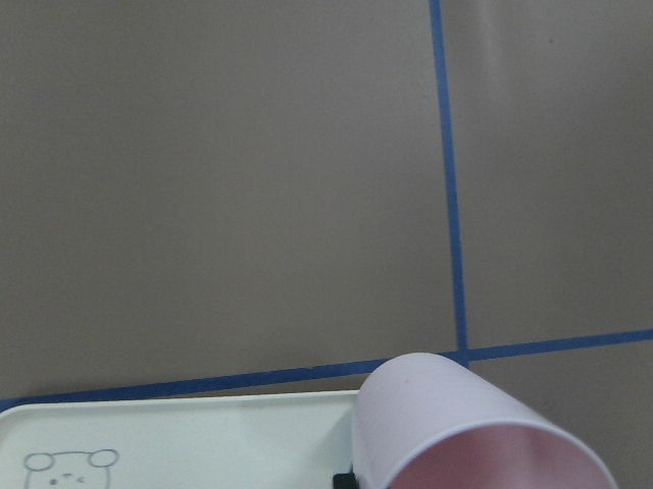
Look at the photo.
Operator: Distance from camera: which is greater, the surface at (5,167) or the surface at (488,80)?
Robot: The surface at (488,80).
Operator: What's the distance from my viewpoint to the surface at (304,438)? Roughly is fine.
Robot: 36 cm.
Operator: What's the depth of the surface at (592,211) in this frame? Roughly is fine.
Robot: 45 cm.
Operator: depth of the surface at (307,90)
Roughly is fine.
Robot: 39 cm.
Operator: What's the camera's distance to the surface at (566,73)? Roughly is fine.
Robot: 46 cm.
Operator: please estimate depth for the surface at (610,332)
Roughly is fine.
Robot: 44 cm.
